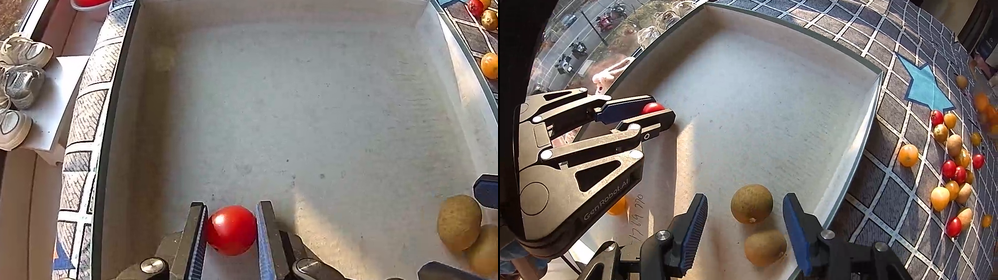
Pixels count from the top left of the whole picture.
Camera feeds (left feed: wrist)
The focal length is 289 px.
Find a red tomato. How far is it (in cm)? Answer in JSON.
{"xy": [231, 230], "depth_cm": 10.9}
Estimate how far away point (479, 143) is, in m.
0.130
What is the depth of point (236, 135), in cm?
15.2
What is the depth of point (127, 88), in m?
0.141
